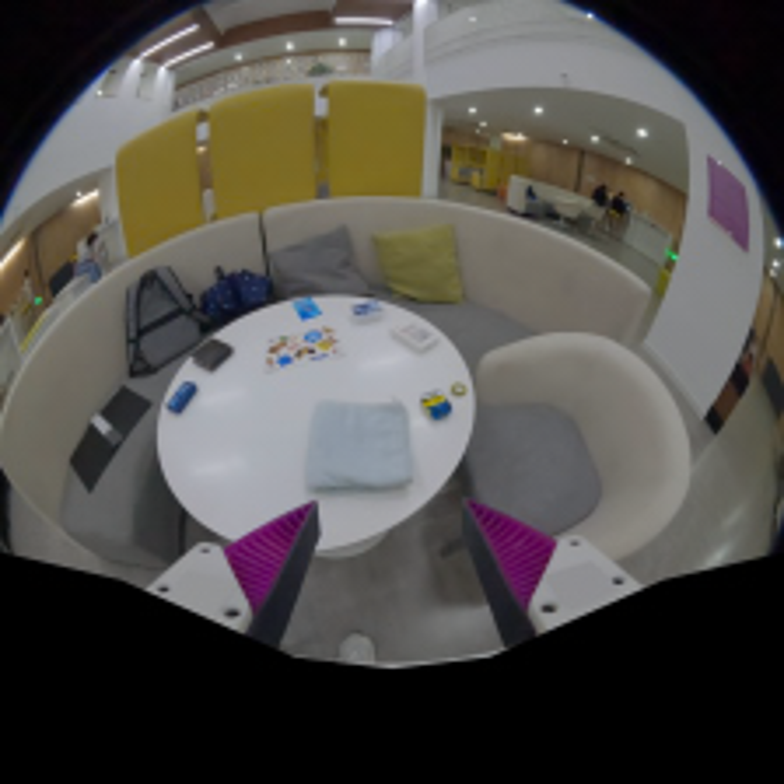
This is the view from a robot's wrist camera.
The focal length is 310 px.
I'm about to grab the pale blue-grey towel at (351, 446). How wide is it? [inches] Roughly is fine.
8 inches.
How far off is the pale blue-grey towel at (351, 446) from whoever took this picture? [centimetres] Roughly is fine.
59 centimetres.
